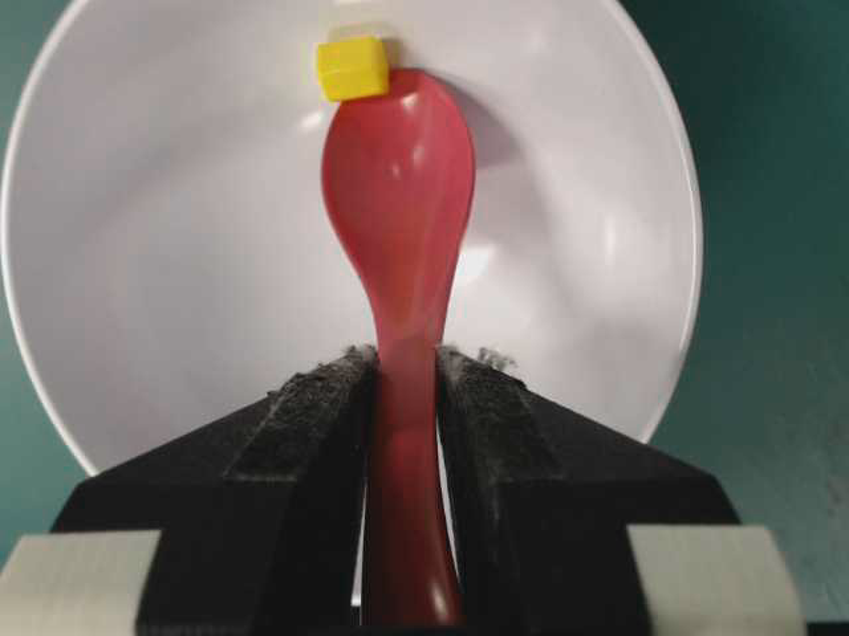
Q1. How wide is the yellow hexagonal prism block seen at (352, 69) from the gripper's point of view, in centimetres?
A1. Best guess: 1.7 cm.

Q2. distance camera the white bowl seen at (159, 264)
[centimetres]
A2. About 22.1 cm.

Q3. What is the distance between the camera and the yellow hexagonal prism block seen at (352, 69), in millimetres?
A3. Approximately 191 mm.

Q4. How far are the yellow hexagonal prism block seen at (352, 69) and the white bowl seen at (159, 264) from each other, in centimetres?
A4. Straight line: 7.3 cm.

